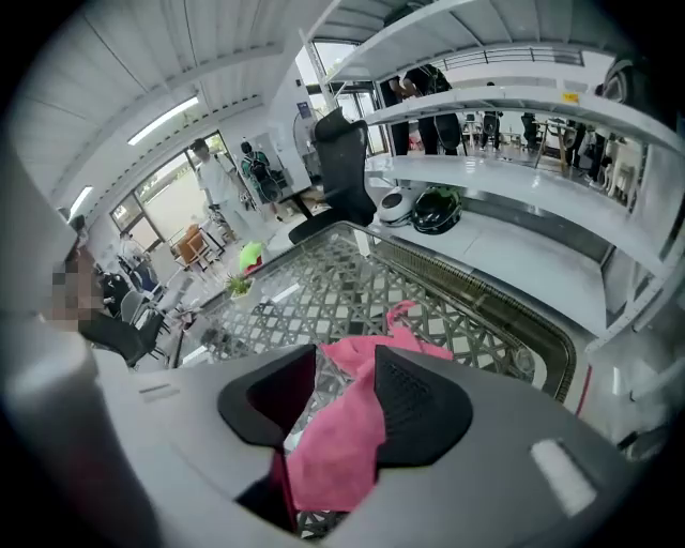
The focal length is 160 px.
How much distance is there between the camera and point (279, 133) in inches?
115.77

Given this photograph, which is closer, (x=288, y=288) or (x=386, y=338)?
(x=386, y=338)

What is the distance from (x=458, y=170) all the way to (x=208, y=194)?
2332 millimetres

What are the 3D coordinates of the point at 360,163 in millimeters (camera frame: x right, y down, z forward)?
(101, -625, 863)

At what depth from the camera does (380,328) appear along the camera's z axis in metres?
0.226

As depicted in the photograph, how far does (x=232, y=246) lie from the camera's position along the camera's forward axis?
300.2cm

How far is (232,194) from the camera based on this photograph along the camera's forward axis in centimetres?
149.5

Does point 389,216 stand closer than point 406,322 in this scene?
No

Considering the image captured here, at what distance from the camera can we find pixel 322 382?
0.189m

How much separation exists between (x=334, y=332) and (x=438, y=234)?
1099 mm

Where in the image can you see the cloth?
[344,451]

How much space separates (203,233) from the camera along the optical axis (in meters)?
2.310

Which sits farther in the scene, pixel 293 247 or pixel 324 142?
pixel 324 142

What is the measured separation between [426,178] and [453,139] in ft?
4.248

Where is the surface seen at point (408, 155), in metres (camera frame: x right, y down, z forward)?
(0.598, -1.026, 1.244)

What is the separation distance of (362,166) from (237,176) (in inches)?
59.87

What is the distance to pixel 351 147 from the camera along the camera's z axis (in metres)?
0.859

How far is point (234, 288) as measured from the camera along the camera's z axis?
12.10 inches
